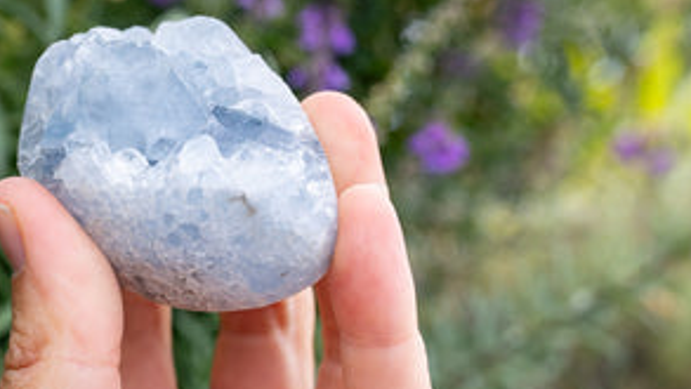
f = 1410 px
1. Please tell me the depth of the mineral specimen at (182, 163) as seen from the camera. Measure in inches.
About 8.9 inches
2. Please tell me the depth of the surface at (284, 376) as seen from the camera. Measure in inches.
About 10.8 inches
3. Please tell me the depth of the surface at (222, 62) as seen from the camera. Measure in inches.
About 9.4 inches
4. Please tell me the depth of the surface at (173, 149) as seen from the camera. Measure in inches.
About 9.1 inches
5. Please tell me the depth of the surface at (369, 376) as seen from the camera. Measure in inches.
About 8.9 inches
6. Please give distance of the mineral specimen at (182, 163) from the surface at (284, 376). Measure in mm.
About 66 millimeters
